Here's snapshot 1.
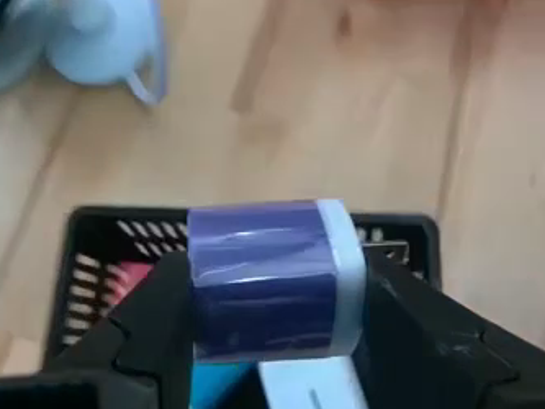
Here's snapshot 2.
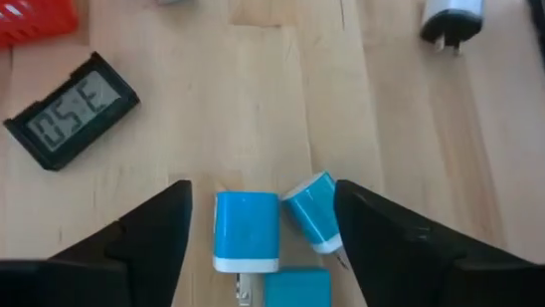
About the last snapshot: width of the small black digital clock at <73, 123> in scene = 1.4 inches.
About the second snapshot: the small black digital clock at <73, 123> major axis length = 2.4 inches.
